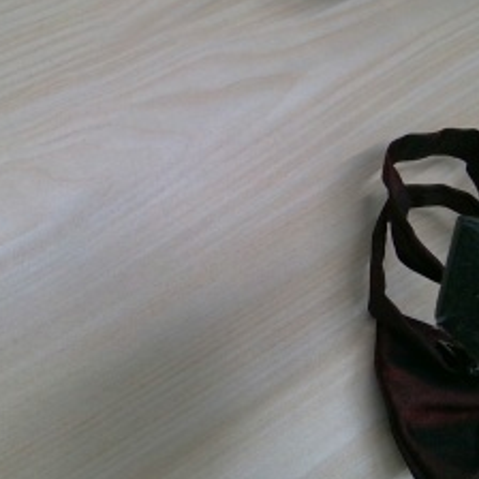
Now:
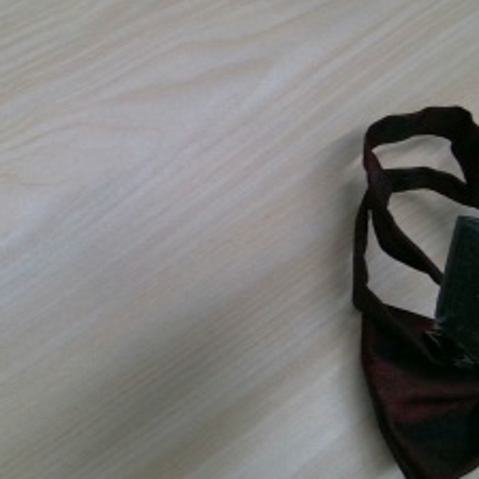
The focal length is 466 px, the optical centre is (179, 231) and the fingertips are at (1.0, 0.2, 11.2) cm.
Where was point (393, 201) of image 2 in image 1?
[412, 215]
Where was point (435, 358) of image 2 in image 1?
[449, 366]
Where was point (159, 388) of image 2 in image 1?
[176, 383]
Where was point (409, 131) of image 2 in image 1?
[427, 150]
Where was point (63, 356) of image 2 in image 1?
[84, 347]
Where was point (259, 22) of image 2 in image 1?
[287, 39]
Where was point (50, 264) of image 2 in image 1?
[76, 256]
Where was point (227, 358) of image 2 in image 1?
[244, 358]
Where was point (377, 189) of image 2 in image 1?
[397, 200]
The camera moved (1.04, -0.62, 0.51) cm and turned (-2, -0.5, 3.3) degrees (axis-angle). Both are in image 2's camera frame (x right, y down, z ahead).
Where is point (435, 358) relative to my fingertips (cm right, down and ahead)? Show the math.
Same point in image 1: (449, 366)
Lens distortion: small
With the camera's turn undone = (449, 366) rotated by (2, 0.5, -3.3) degrees = (459, 333)
Shift in y = 333 - 358 = -25 px
Pixels from centre = 333 - 231 = 102 px
Depth = (focal length · move down - pixels from centre · move ahead) / shift = (466 · (-0.62) - 102 · 0.51) / (-25) = (-288.92 - 52.02) / (-25) = -340.94 / (-25) = 13.6 cm
Right of the camera = (x - centre x) · depth / focal length = (435 - 179) · 13.6 / 466 = 7.5 cm
Down from the camera = (y - centre y) · depth / focal length = (358 - 231) · 13.6 / 466 = 3.7 cm
From the fingertips = (right, down, depth) - fingertips = (7.5, 3.7, 13.6) - (1.0, 0.2, 11.2) = (6.5, 3.5, 2.4) cm
Between the fingers? no
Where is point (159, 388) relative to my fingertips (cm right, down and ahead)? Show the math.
Same point in image 1: (176, 383)
Lens distortion: small
With the camera's turn undone = (176, 383) rotated by (2, 0.5, -3.3) degrees = (188, 365)
Shift in x = 188 - 159 = 29 px
Pixels from centre = 188 - 179 = 9 px
Depth = (focal length · move right - pixels from centre · move ahead) / shift = (466 · 1.04 - 9 · 0.51) / 29 = (484.64 - 4.59) / 29 = 480.05 / 29 = 16.6 cm
Right of the camera = (x - centre x) · depth / focal length = (159 - 179) · 16.6 / 466 = -0.7 cm
Down from the camera = (y - centre y) · depth / focal length = (388 - 231) · 16.6 / 466 = 5.6 cm
From the fingertips = (right, down, depth) - fingertips = (-0.7, 5.6, 16.6) - (1.0, 0.2, 11.2) = (-1.7, 5.4, 5.4) cm
Between the fingers? no
